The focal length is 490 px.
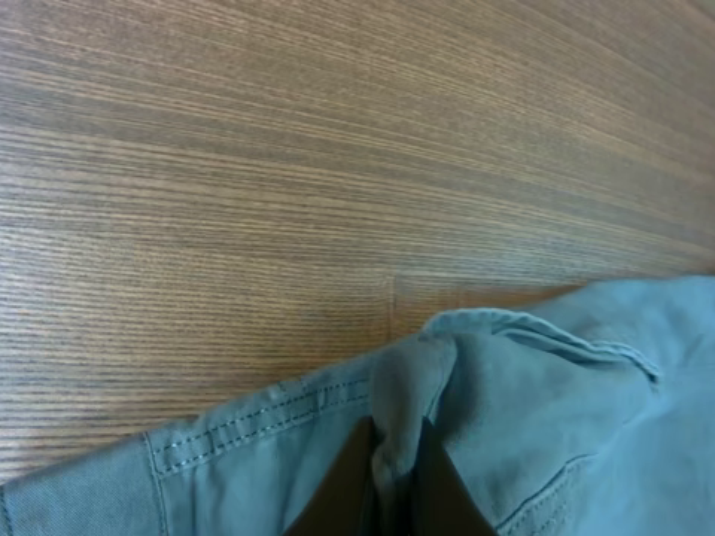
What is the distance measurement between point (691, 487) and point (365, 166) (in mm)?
290

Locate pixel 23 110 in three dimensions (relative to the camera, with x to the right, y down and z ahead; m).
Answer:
(-0.113, -0.054, 0.173)

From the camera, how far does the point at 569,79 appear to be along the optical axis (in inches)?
12.14

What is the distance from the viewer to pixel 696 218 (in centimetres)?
35.2

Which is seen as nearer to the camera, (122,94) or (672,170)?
(122,94)

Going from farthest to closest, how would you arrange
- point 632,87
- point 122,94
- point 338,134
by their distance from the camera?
point 632,87 → point 338,134 → point 122,94

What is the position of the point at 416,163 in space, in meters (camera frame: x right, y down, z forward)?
(0.030, -0.053, 0.242)

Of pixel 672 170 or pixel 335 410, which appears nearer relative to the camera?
pixel 335 410

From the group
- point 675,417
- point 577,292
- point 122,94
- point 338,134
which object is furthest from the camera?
point 675,417

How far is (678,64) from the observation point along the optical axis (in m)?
0.378

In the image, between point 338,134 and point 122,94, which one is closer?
point 122,94

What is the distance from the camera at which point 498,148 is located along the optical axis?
0.269 m

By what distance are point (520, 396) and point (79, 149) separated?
20.8 centimetres

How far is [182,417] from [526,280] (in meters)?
0.183

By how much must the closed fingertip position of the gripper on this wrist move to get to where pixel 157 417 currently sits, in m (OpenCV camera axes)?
(-0.076, 0.018, 0.079)

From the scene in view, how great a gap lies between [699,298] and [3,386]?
384 millimetres

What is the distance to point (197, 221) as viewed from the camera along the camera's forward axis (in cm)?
19.2

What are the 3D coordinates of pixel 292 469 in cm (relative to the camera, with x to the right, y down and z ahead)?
(-2.4, 7.5, 18.1)

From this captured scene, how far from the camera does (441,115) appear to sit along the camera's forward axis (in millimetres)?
255

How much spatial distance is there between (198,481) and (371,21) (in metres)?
0.221

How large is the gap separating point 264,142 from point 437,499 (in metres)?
0.176

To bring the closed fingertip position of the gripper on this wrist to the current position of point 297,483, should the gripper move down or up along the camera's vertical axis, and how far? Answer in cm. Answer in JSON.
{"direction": "down", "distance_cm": 4.5}

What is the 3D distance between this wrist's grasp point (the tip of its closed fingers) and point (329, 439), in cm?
10.1

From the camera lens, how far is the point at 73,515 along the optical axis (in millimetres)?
157

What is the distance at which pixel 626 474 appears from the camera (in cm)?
26.6

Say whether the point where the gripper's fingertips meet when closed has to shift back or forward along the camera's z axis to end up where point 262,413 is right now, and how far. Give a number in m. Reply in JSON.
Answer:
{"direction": "forward", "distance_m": 0.089}

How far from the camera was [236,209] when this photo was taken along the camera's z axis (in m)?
0.199
